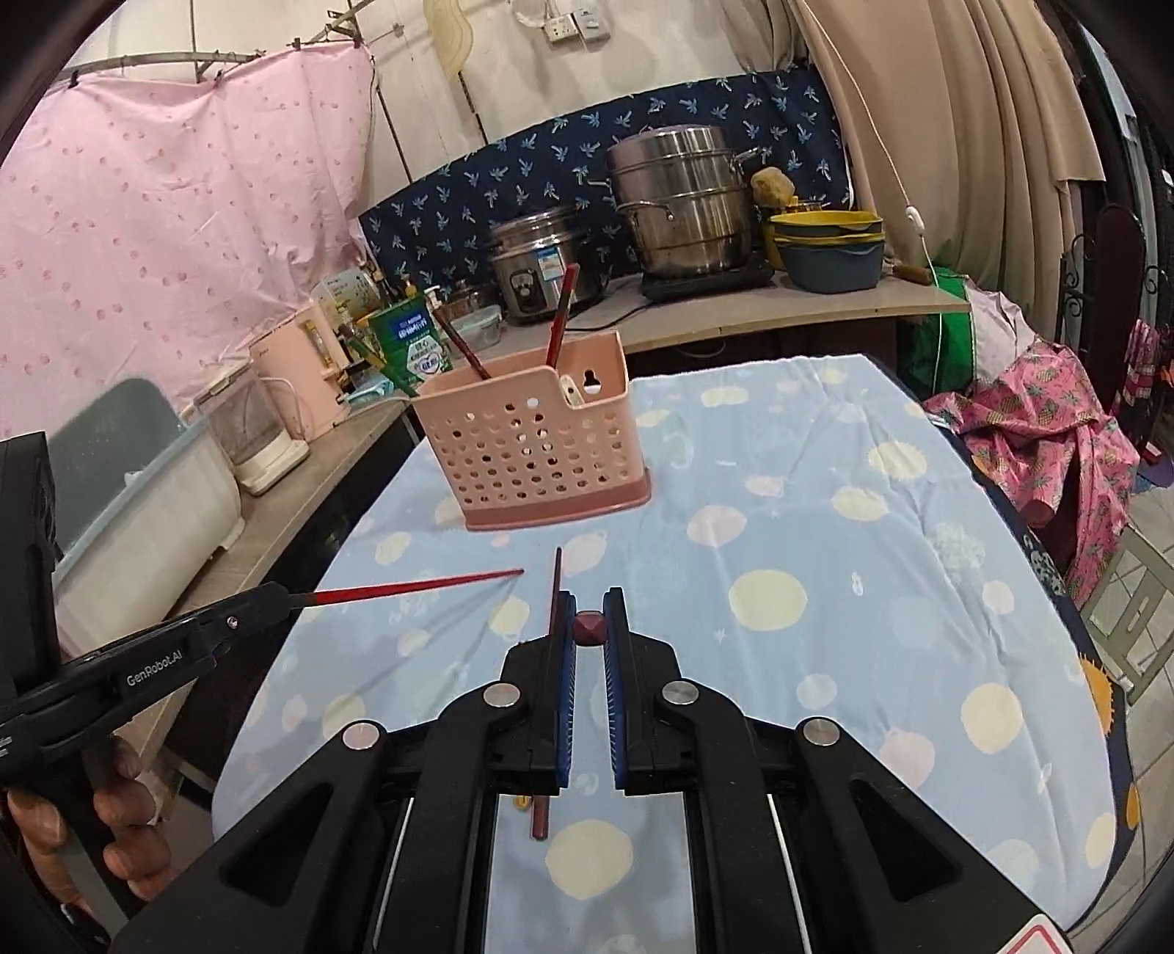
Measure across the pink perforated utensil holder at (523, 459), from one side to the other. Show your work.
Physical span ≈ 15.8 cm
Opposite edges: (512, 354), (551, 522)
Span in the image = √((551 - 512)² + (522 - 354)²) = 172 px
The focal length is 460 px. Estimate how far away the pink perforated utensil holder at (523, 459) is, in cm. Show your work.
Depth = focal length · physical span / span in the image = 460 · 15.8 / 172 = 42.3 cm
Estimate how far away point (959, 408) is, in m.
0.677
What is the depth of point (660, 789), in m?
0.065
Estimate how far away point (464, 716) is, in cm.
7.0
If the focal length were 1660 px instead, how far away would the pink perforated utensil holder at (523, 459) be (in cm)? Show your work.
Depth = focal length · physical span / span in the image = 1660 · 15.8 / 172 = 152.5 cm
